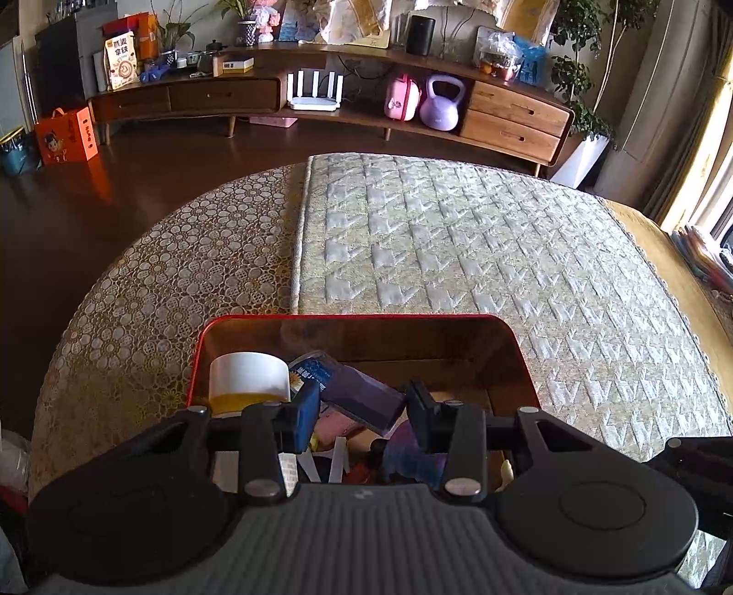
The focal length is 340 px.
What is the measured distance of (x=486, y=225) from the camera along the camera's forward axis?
0.373 m

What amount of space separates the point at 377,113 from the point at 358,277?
145.2 cm

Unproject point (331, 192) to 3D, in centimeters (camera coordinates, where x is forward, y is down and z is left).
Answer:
(35.9, -12.2, 3.4)

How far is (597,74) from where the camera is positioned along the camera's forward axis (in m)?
1.117

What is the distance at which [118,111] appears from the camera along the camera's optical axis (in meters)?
1.255

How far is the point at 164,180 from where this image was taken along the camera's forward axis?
1.226 m

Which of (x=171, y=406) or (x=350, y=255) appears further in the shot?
(x=350, y=255)

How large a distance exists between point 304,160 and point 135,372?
4.495 ft

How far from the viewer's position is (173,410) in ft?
0.660

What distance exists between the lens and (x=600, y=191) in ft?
4.961

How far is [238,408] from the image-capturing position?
0.490ft

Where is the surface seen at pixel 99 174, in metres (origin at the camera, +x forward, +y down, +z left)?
(1.244, -0.651, 1.311)

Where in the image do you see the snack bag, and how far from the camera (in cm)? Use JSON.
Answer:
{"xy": [121, 62], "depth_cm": 111.9}

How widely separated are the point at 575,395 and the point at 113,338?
1.261 feet

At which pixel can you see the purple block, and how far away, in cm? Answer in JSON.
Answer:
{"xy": [362, 395], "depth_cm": 14.6}

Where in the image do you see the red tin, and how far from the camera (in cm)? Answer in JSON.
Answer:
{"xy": [362, 320], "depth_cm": 19.1}

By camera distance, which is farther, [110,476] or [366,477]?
[366,477]

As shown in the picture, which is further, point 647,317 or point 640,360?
point 647,317

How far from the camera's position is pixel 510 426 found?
3.67 inches

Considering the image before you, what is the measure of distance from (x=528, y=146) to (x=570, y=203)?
1.176m
